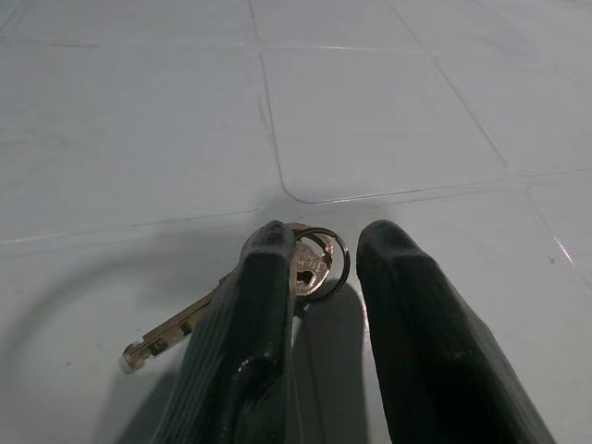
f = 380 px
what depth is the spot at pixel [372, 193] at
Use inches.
5.7 in
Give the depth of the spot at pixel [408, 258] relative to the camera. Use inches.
3.0 in
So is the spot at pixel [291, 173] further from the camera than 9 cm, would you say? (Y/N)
Y
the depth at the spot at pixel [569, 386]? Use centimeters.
11.1 cm
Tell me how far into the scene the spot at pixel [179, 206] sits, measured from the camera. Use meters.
0.127 m
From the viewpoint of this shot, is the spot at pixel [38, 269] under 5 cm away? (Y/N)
N
